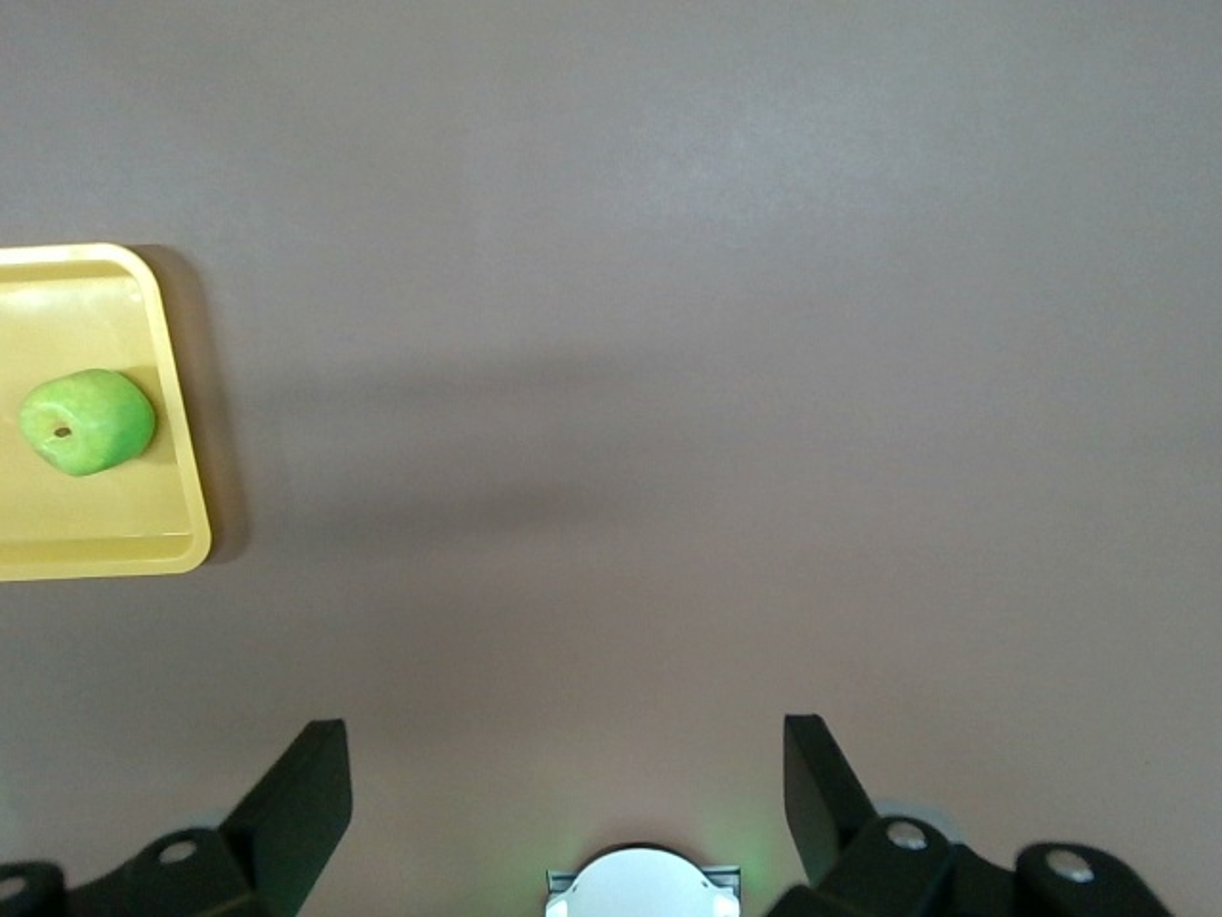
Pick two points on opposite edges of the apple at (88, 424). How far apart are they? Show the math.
Actual size ≈ 7.2 cm
Opposite edges: (72, 375), (103, 470)
Size in pixels = √((103 - 72)² + (470 - 375)²) = 100 px
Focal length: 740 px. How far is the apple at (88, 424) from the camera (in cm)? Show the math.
Distance from the camera = focal length × actual size / size in pixels = 740 × 7.2 / 100 = 53.3 cm
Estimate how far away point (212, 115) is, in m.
0.537
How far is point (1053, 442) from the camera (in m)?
0.586
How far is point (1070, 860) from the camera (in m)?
0.094
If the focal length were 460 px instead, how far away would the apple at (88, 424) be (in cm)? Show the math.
Distance from the camera = focal length × actual size / size in pixels = 460 × 7.2 / 100 = 33.1 cm
